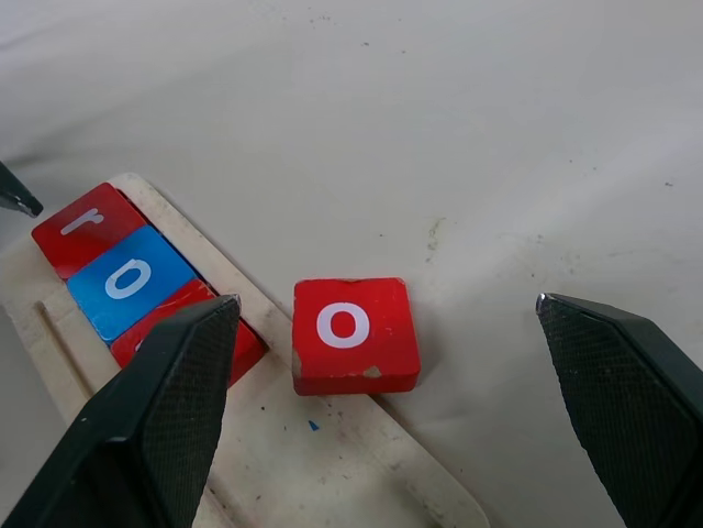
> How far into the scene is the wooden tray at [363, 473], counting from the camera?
98 millimeters.
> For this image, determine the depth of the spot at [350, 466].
99 millimeters.
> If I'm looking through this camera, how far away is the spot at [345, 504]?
95 millimeters.
